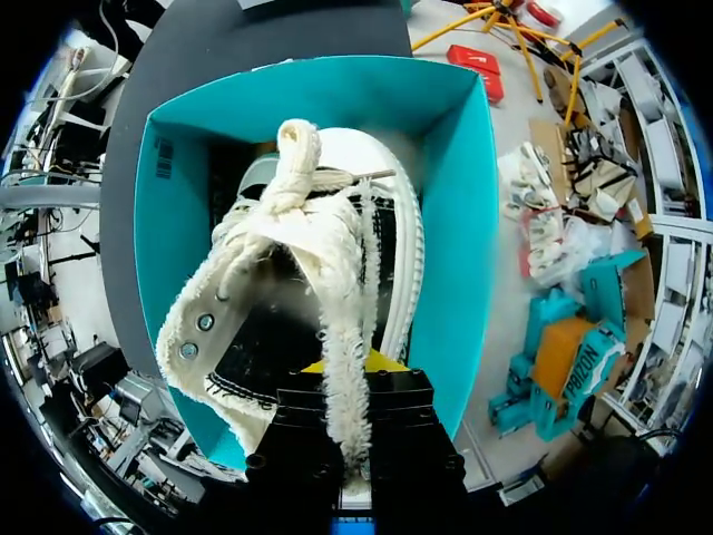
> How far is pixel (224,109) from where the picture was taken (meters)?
0.153
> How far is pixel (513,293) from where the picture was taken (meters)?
1.052
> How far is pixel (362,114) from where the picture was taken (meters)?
0.198
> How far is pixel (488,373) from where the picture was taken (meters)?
1.136
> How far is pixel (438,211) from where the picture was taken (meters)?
0.209
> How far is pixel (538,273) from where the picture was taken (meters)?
0.970
